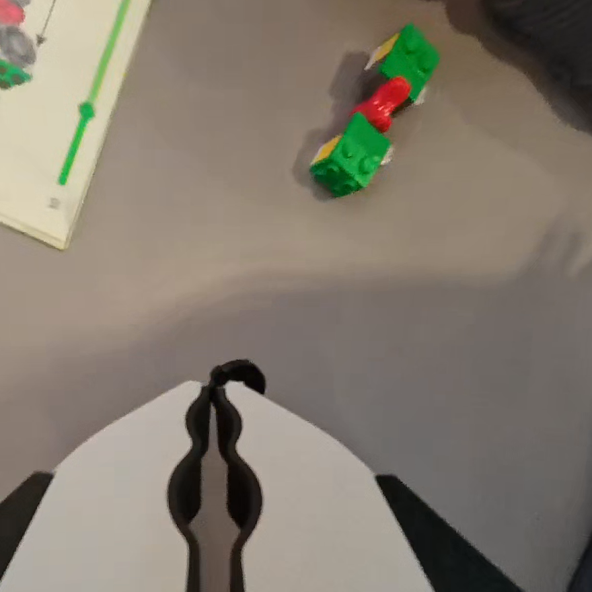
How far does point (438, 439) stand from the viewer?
227 millimetres

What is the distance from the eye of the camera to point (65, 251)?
15.9cm

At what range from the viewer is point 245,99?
0.20m

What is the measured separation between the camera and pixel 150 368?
0.548ft

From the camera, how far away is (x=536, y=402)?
0.26 meters

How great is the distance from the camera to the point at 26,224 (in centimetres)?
15.3

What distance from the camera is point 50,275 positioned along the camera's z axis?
0.16 metres
